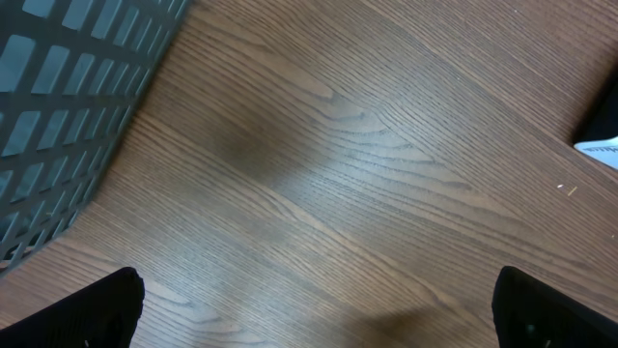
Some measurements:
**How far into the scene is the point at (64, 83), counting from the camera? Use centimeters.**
17

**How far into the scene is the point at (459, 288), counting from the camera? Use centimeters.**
37

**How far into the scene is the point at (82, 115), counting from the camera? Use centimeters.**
21

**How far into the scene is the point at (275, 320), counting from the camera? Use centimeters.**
37

